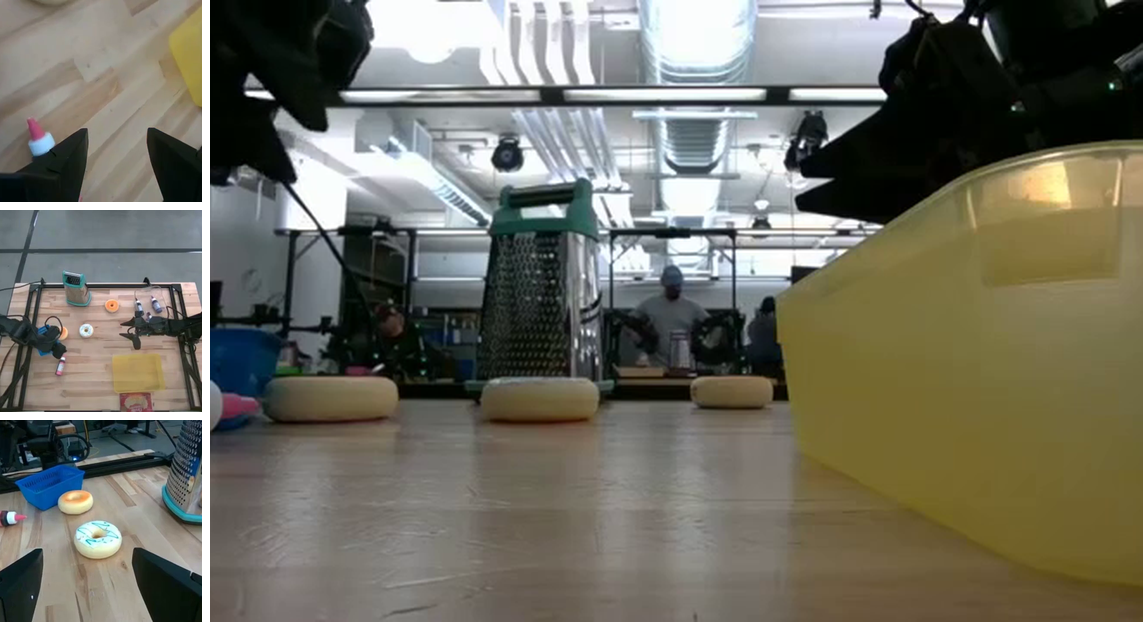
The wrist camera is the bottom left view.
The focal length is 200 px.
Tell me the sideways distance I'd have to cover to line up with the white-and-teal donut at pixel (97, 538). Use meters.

right 0.031 m

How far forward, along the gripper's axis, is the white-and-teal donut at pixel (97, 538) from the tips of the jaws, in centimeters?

21.8 cm

